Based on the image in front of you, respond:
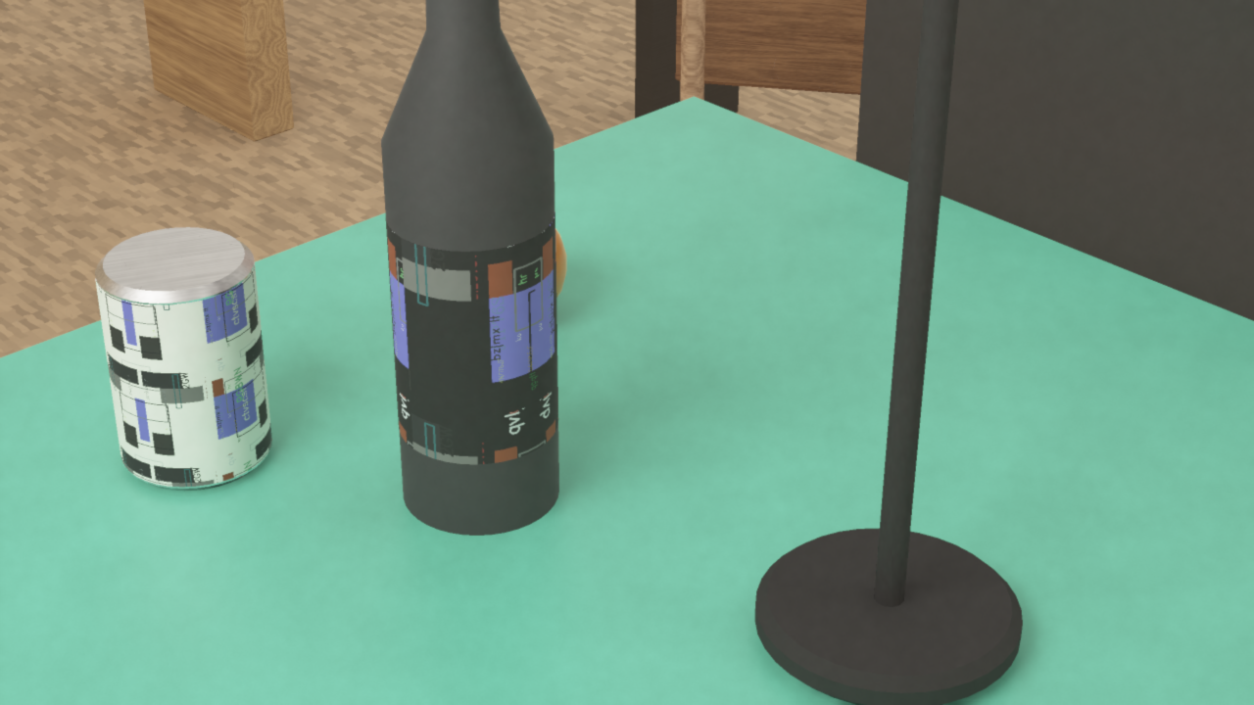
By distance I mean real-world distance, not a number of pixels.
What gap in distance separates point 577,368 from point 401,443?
0.511ft

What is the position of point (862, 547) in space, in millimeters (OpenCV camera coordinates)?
(106, 88, 909)

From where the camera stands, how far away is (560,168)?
1.30 m

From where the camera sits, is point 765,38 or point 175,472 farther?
point 765,38

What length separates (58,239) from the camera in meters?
3.25

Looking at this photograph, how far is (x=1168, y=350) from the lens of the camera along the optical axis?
1101 millimetres

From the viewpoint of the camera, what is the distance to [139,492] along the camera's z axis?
0.98 m

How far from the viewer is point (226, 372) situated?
95.2cm

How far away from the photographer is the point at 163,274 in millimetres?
938

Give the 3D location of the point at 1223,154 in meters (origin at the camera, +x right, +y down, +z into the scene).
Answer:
(0.396, -0.132, 1.339)

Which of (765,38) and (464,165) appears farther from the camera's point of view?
(765,38)

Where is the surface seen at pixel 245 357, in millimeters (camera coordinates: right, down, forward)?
(-182, 3, 959)

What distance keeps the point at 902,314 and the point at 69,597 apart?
394 mm

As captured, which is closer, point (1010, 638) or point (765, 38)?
point (1010, 638)

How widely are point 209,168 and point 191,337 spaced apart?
2.63 metres

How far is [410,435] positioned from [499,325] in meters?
0.08

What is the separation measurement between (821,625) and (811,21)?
60.87 inches

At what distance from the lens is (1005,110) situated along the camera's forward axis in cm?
146.1

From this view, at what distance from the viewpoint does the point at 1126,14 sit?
4.452ft

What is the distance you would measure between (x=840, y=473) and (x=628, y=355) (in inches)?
6.12

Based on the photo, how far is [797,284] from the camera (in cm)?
116.6

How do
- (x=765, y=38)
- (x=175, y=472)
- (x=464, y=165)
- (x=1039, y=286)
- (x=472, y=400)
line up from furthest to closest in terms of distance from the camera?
(x=765, y=38) > (x=1039, y=286) > (x=175, y=472) > (x=472, y=400) > (x=464, y=165)

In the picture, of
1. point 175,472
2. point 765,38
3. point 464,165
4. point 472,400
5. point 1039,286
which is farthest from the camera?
point 765,38
